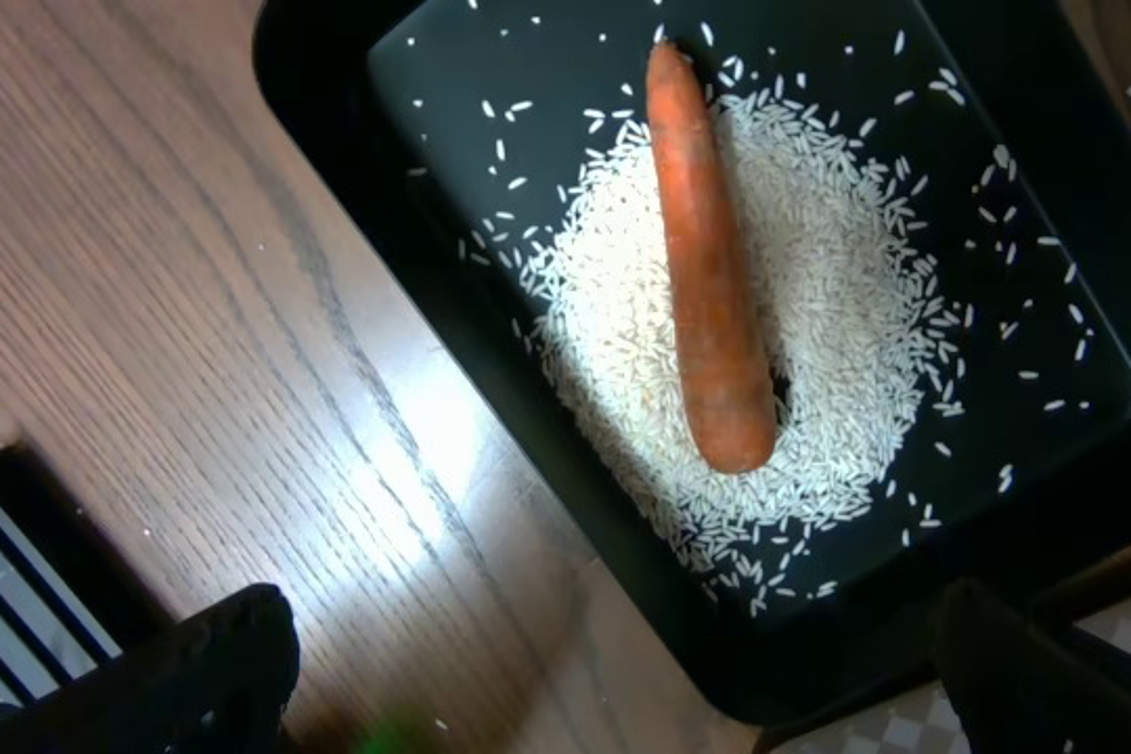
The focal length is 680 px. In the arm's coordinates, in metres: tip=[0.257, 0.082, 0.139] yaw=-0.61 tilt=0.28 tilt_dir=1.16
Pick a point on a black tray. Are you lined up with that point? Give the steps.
Black tray: pixel (1121, 468)
Spot straight below the gripper: (629, 398)
Offset right in the picture ≈ 0.163 m
Offset up in the picture ≈ -0.018 m
Picture right, in the arm's axes = (cos(yaw), sin(yaw)) = (cos(-0.61), sin(-0.61)) = (0.820, -0.573)
Picture up, in the arm's axes = (-sin(yaw), cos(yaw)) = (0.573, 0.820)
Move = offset right × picture right + offset up × picture up = 0.163 × (0.820, -0.573) + (-0.018) × (0.573, 0.820) = (0.123, -0.108) m
Goal = tip + move = (0.257, 0.082) + (0.123, -0.108) = (0.380, -0.026) m
Length of the move = √(0.123² + (-0.108)²) = 0.164 m
Lined up (within 0.02 m)? 0.164 ≥ 0.02, so no
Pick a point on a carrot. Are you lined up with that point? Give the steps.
Carrot: pixel (721, 357)
Spot straight below the gripper: (629, 398)
Offset right in the picture ≈ 0.028 m
Offset up in the picture ≈ 0.019 m
Picture right, in the arm's axes = (cos(yaw), sin(yaw)) = (cos(-0.61), sin(-0.61)) = (0.820, -0.573)
Picture up, in the arm's axes = (-sin(yaw), cos(yaw)) = (0.573, 0.820)
Move = offset right × picture right + offset up × picture up = 0.028 × (0.820, -0.573) + 0.019 × (0.573, 0.820) = (0.034, 0.000) m
Goal = tip + move = (0.257, 0.082) + (0.034, 0.000) = (0.291, 0.082) m
Length of the move = √(0.034² + 0.000²) = 0.034 m
Lined up (within 0.02 m)? 0.034 ≥ 0.02, so no
